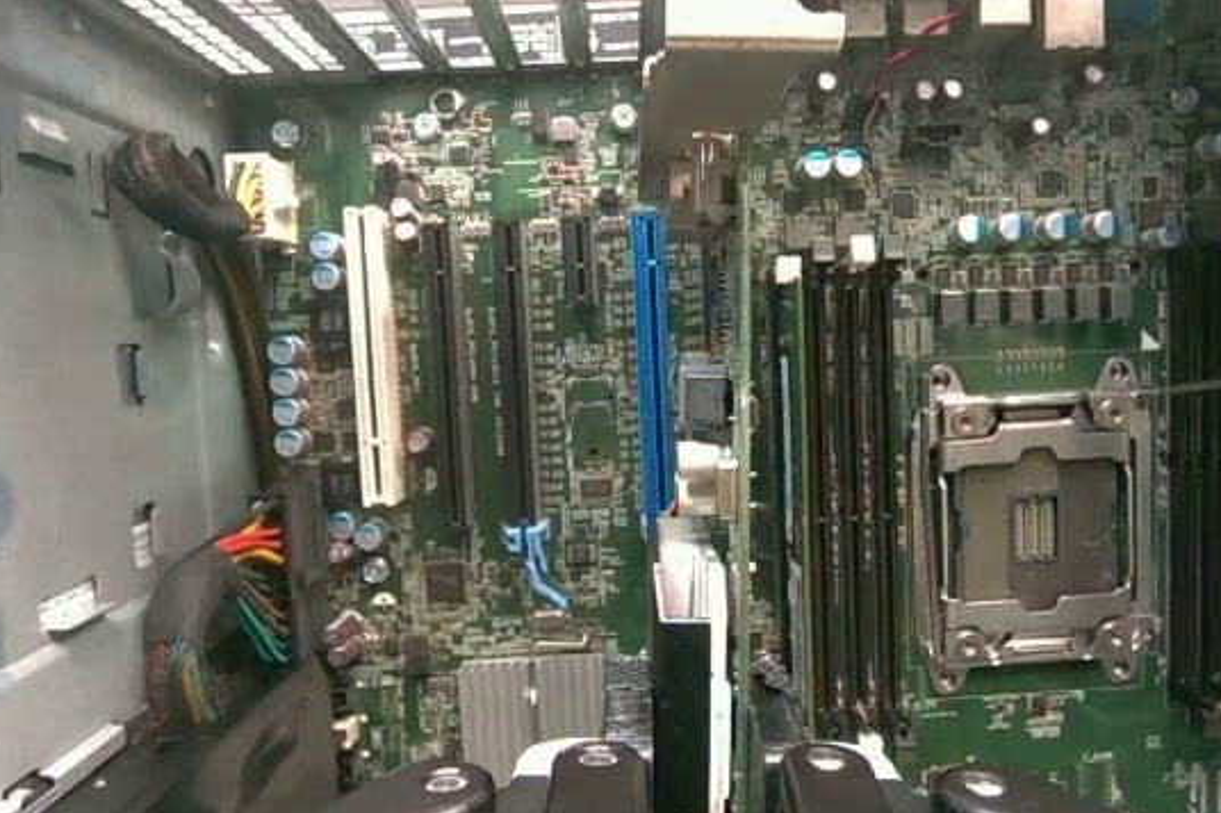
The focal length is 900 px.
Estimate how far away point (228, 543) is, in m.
0.229
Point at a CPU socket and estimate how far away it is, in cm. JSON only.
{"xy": [1033, 524], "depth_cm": 27.7}
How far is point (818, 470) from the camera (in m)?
0.273
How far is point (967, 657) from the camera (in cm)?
27.6
